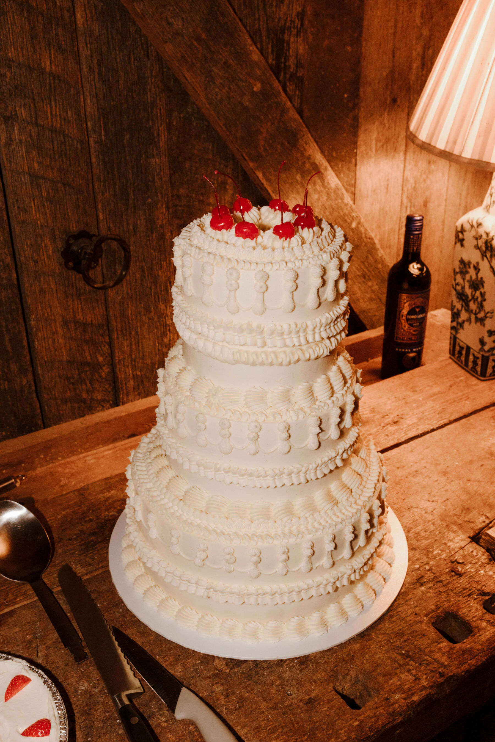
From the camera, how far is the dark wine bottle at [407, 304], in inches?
59in
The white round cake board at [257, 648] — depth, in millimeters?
992mm
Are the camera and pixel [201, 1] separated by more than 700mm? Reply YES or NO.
YES
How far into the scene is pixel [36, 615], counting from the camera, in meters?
1.04m
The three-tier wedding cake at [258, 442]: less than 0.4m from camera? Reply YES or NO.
NO
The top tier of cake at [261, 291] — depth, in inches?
36in
